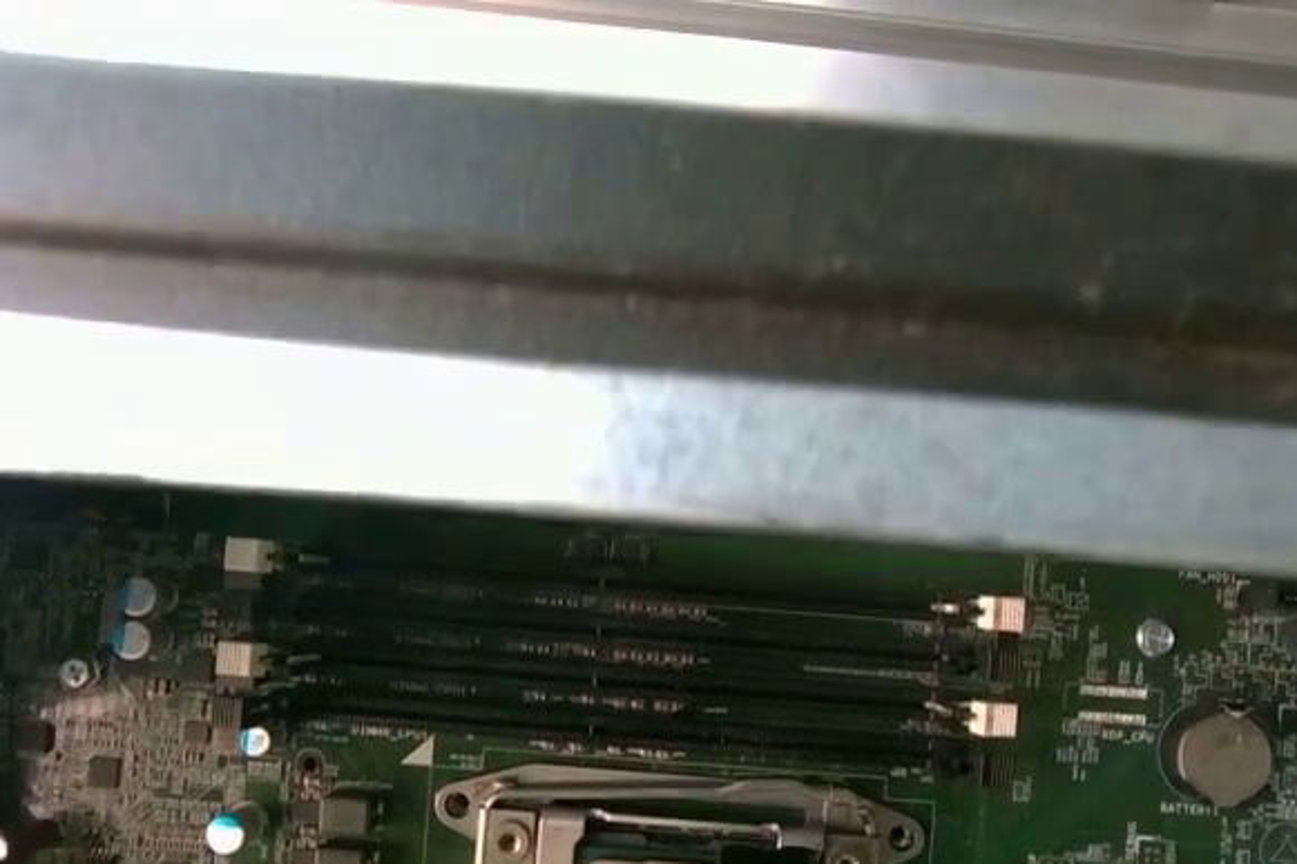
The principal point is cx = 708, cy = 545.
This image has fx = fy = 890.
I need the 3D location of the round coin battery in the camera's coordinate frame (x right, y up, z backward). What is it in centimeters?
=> 10.8, -4.4, -18.4
